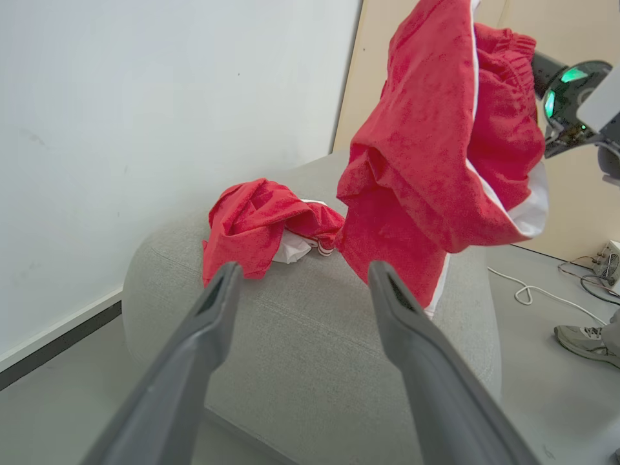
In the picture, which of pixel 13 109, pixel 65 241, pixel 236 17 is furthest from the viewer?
pixel 236 17

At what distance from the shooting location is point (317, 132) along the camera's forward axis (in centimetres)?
155.0

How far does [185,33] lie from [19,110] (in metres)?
0.378

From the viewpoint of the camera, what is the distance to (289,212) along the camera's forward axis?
401 millimetres

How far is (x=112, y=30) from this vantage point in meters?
0.538

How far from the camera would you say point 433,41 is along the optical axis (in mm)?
216

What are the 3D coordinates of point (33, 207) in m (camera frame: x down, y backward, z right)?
(-0.043, -0.501, -0.463)

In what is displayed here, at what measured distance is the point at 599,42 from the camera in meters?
1.202

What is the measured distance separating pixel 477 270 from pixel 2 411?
2.820 ft

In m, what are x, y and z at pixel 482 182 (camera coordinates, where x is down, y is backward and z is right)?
(-0.032, -0.210, 0.112)

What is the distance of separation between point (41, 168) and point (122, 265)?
0.279m

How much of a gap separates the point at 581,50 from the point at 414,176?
1.561m

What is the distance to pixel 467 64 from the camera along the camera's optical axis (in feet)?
0.658

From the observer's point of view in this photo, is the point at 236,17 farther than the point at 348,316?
Yes

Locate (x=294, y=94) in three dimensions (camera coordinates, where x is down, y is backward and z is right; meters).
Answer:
(-0.524, -1.219, -0.060)

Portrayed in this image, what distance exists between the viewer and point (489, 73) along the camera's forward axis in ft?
0.706

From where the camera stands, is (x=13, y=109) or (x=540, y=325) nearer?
(x=13, y=109)

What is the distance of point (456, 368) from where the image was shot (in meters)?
0.066

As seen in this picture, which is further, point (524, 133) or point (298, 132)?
point (298, 132)

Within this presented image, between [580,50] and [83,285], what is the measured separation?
6.021ft

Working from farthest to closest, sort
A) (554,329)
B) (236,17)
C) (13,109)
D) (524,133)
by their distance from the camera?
(554,329) → (236,17) → (13,109) → (524,133)

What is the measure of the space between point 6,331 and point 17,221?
0.203m

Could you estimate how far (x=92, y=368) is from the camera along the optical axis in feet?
1.986
